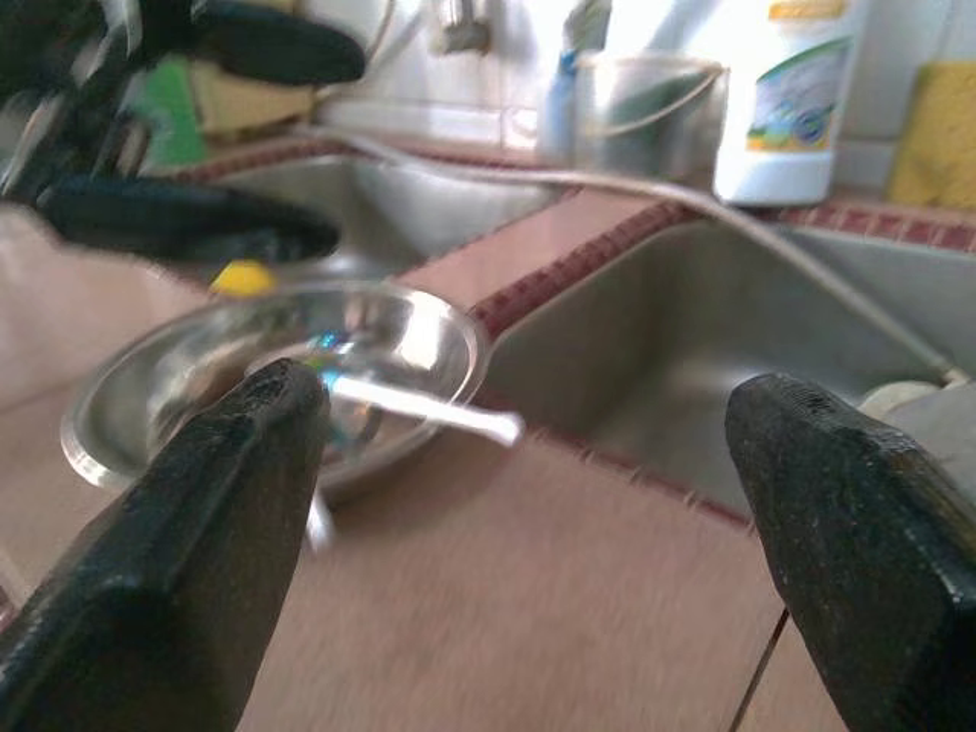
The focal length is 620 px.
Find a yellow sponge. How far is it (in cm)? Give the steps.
Pixel: (934, 174)
Endpoints: (931, 64), (931, 205)
Span in pixels = 205 - 64 = 141 px
True span ~ 9.2 cm
Depth = focal length * true span / span in pixels = 620 * 9.2 / 141 = 40.5 cm
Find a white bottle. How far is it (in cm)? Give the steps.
Pixel: (795, 60)
Endpoints: (729, 94), (844, 106)
Span in pixels = sqrt((844 - 729)**2 + (106 - 94)**2) = 116 px
True span ~ 7.4 cm
Depth = focal length * true span / span in pixels = 620 * 7.4 / 116 = 39.6 cm
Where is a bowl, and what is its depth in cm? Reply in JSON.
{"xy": [391, 334], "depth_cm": 26.9}
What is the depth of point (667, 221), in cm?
45.9
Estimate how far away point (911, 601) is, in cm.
6.0
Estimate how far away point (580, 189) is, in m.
0.516
